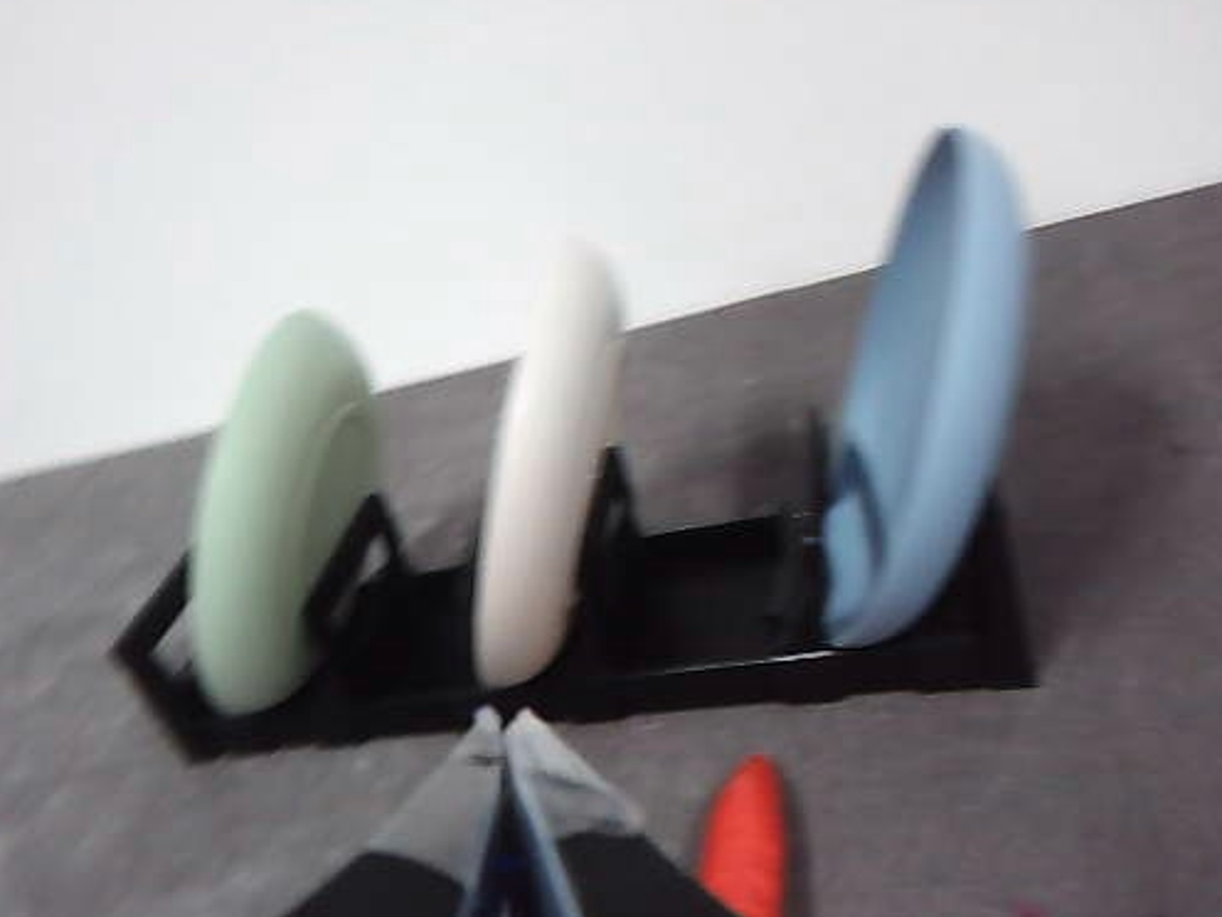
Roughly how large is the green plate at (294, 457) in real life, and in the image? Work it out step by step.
Actual size ≈ 17.4 cm
Edges: (211, 700), (341, 336)
Size in pixels = √((341 - 211)² + (700 - 336)²) = 387 px
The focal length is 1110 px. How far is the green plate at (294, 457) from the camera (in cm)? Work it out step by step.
Depth = focal length × actual size / size in pixels = 1110 × 17.4 / 387 = 49.9 cm
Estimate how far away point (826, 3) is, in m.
0.68
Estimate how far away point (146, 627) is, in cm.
54.3
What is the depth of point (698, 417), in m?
0.68
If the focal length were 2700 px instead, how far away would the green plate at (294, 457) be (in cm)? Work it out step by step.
Depth = focal length × actual size / size in pixels = 2700 × 17.4 / 387 = 121.4 cm
